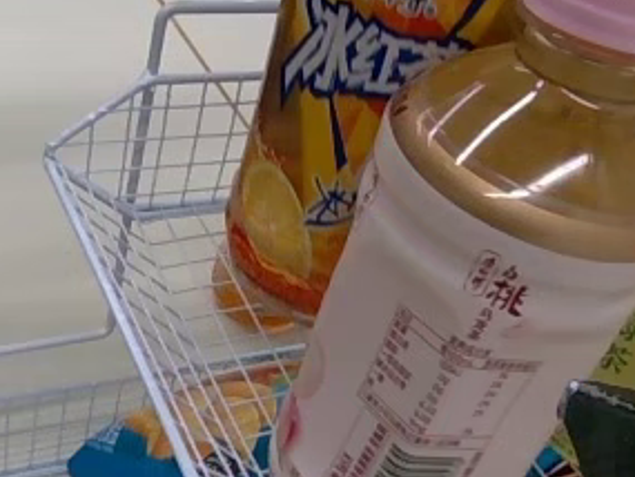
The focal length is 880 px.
the spot at pixel (344,76) depth from viewpoint: 9.7 in
the spot at pixel (631,103) to the spot at pixel (431,281) dist: 1.9 in
front-most of the spot at pixel (431,281), the spot at pixel (41,417): The spot at pixel (431,281)
the spot at pixel (631,103) camera range: 6.7 in
the spot at pixel (540,41) depth from viewpoint: 6.6 in
